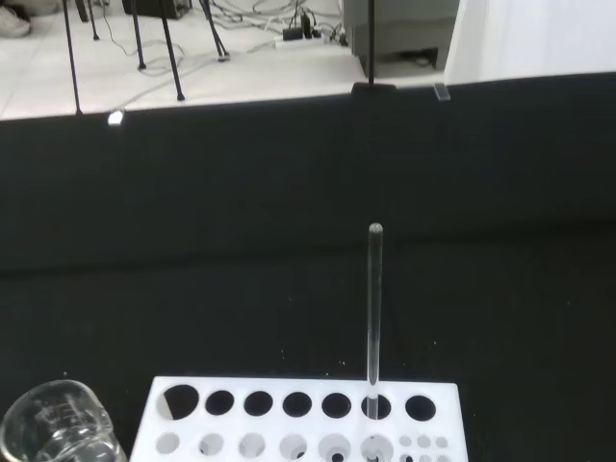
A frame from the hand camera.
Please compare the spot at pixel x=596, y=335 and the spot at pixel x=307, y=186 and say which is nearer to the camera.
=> The spot at pixel x=596, y=335
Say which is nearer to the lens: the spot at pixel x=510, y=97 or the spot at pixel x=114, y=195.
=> The spot at pixel x=114, y=195
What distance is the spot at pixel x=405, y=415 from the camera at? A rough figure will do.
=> 42 cm
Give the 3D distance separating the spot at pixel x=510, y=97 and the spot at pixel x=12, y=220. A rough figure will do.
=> 71 cm
